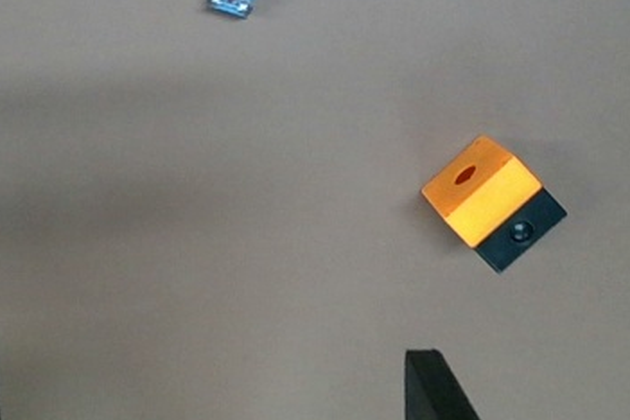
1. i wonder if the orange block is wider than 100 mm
No
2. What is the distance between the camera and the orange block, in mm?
~526 mm
